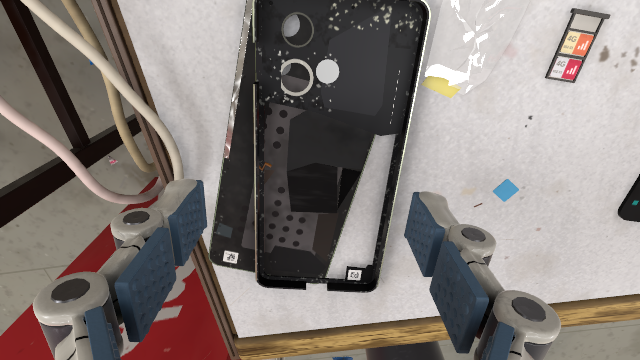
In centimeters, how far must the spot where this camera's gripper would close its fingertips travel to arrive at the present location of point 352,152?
5.7

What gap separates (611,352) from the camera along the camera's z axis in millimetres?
1335

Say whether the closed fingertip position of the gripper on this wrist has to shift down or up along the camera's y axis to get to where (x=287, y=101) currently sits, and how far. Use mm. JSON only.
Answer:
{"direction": "up", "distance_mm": 55}

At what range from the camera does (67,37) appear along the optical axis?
0.135 metres

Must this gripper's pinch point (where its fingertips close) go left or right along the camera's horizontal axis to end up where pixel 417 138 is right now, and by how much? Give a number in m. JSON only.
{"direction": "right", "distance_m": 0.056}

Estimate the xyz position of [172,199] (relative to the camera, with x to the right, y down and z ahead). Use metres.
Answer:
(-0.053, 0.007, 0.123)

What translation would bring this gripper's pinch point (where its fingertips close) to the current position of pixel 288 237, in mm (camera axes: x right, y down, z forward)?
(-14, 18, 67)

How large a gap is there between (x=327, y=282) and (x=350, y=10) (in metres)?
0.157

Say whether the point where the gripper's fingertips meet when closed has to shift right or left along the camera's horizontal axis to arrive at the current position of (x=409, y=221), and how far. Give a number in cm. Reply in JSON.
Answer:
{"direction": "right", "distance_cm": 4.3}

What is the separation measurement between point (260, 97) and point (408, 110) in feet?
0.238

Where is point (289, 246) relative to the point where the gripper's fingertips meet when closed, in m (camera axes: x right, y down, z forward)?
(-0.014, 0.024, 0.070)

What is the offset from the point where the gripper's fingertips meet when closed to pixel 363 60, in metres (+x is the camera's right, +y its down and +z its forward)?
(0.025, -0.072, 0.022)

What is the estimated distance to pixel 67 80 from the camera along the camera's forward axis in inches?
33.98

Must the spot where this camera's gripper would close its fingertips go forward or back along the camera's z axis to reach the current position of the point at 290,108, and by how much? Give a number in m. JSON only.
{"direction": "forward", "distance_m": 0.033}

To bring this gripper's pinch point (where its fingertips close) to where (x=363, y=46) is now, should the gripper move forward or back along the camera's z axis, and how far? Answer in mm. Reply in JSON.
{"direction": "forward", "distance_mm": 19}

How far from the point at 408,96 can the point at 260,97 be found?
7.2 centimetres

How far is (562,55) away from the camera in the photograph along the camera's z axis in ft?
0.530

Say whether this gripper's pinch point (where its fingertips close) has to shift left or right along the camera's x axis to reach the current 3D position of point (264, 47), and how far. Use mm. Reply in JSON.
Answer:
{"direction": "left", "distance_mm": 21}

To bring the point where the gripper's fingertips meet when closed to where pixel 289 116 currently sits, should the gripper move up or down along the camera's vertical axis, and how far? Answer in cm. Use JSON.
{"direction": "up", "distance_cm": 4.8}

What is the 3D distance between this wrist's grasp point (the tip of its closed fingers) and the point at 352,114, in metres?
0.063
